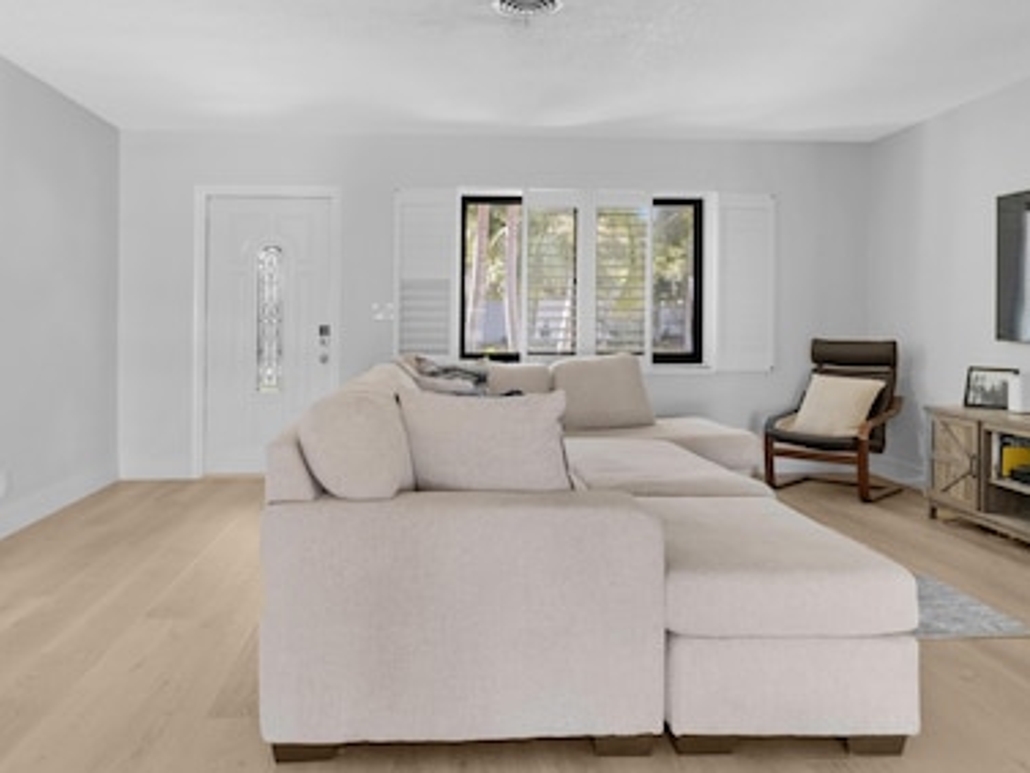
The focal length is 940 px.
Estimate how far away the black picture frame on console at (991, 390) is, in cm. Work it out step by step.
Endpoints: (965, 375), (1021, 375)
Physical size ≈ 29.7 cm
Size in pixels = 1021 - 965 = 56 px
Distance from the camera = focal length * physical size / size in pixels = 940 * 29.7 / 56 = 498.5 cm
